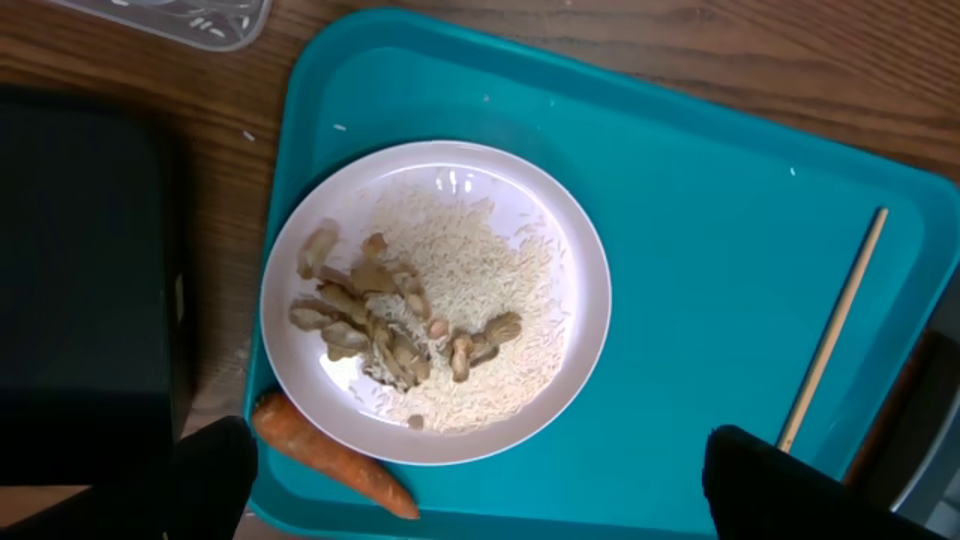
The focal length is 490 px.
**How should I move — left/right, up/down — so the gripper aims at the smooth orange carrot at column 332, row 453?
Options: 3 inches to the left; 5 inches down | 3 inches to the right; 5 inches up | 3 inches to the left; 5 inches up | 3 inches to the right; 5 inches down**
3 inches to the left; 5 inches down

